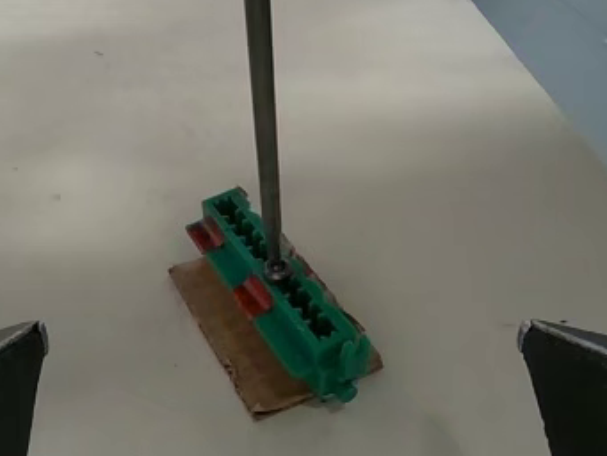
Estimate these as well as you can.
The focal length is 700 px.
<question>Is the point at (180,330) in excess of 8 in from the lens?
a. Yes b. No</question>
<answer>b</answer>
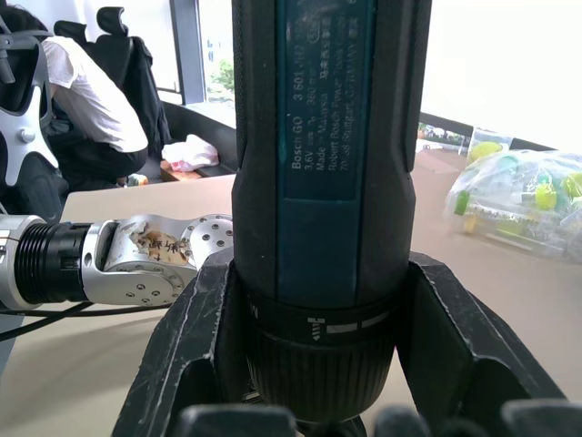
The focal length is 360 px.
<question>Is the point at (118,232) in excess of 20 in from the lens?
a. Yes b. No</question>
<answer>b</answer>
